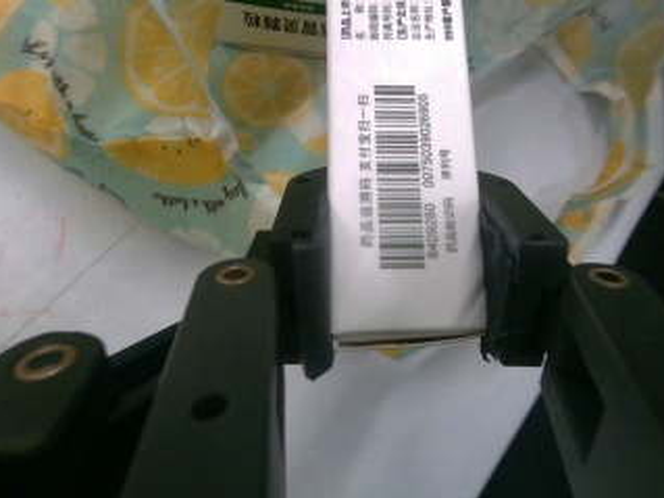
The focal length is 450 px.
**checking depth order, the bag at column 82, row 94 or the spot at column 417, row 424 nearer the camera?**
The bag at column 82, row 94.

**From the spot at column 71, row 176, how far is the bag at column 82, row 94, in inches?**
Roughly 2.9 inches.

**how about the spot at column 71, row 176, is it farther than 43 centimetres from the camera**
No.

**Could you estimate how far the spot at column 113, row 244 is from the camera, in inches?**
Roughly 8.3 inches.

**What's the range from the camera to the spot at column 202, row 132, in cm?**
Roughly 16.1 centimetres.

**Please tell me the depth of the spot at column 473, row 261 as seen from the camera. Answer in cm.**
Roughly 7.7 centimetres.

